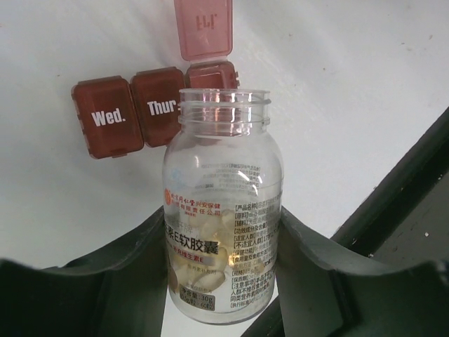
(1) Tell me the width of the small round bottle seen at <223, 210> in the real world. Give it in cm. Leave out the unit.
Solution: 4.7
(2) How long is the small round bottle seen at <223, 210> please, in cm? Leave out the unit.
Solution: 9.0
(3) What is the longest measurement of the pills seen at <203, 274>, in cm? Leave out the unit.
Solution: 1.3
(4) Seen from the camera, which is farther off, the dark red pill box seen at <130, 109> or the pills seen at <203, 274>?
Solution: dark red pill box
